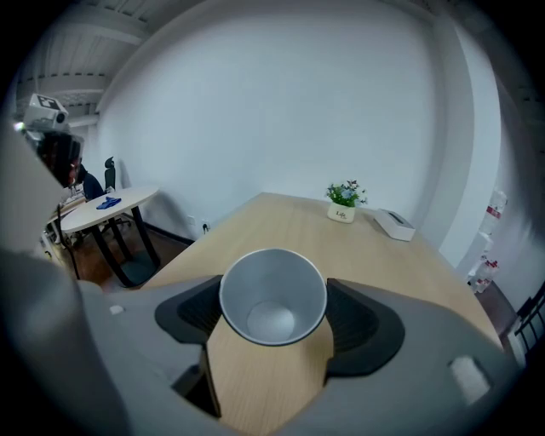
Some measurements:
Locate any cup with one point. (272,299)
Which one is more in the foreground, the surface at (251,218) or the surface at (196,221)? surface at (251,218)
